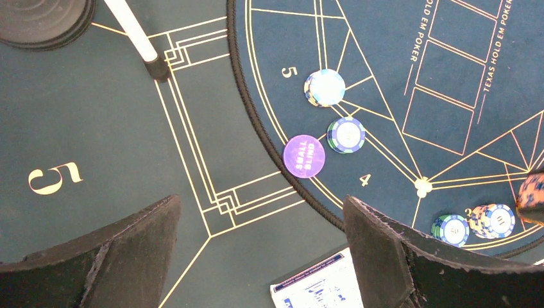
Operator: Distance of the surface at (53, 153) from the lens?
A) 130 mm
B) 63 mm
C) 543 mm
D) 265 mm
Robot: D)
Operator: Distance of the surface at (47, 181) from the lens?
A) 263 mm
B) 161 mm
Robot: A)
Operator: Distance of the surface at (217, 29) from the lens?
A) 95 mm
B) 297 mm
C) 168 mm
D) 526 mm
Robot: B)
Operator: Distance of the surface at (376, 253) from the lens?
A) 206 mm
B) 102 mm
C) 145 mm
Robot: B)
Operator: Distance of the surface at (206, 283) from the lens?
A) 287 mm
B) 413 mm
Robot: A)
